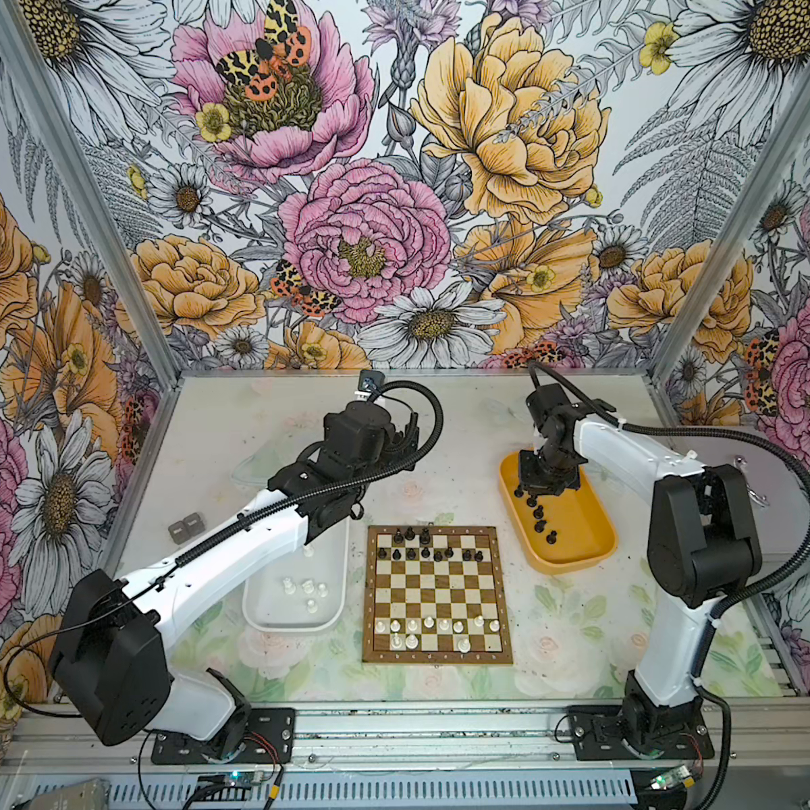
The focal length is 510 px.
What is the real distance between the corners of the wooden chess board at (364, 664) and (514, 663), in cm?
23.8
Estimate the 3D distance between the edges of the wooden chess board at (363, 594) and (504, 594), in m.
0.241
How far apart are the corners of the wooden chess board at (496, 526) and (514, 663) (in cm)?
23.5
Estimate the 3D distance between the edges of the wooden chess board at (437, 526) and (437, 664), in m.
0.235
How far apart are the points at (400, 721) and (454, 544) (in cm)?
29.9
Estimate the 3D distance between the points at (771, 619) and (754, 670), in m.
0.149
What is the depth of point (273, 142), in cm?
88.8
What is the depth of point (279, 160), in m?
0.914
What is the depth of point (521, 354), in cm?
125.5
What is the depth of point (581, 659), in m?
0.828
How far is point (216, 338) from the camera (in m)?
1.210
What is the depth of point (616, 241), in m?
1.031
